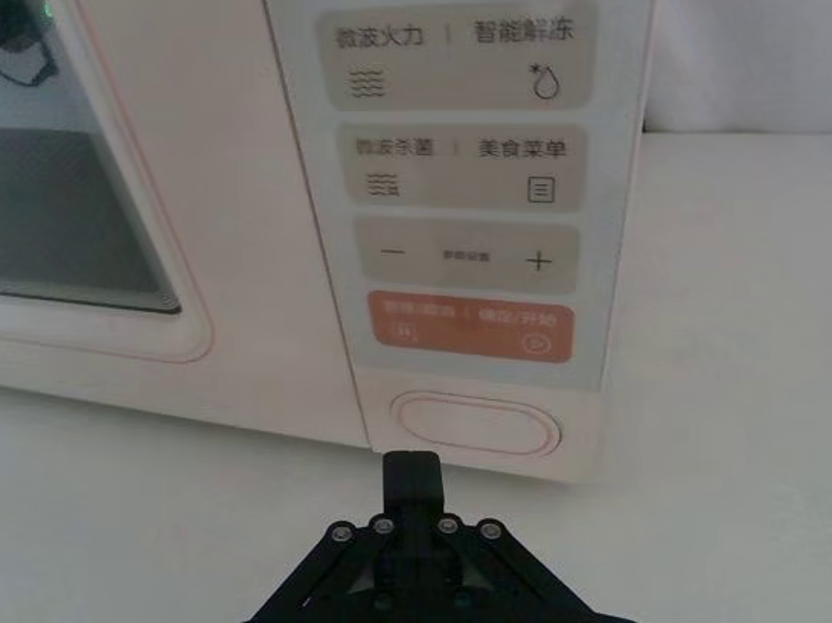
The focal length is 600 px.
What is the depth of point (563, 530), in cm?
21.4
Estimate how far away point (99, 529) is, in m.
0.235
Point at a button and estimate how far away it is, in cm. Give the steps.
Location: (474, 424)
Endpoints: (394, 413), (560, 435)
Size in the image = √((560 - 394)² + (435 - 413)²) = 167 px
Real size ≈ 5.5 cm
Distance = focal length × real size / size in the image = 600 × 5.5 / 167 = 19.8 cm
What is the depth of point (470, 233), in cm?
15.2
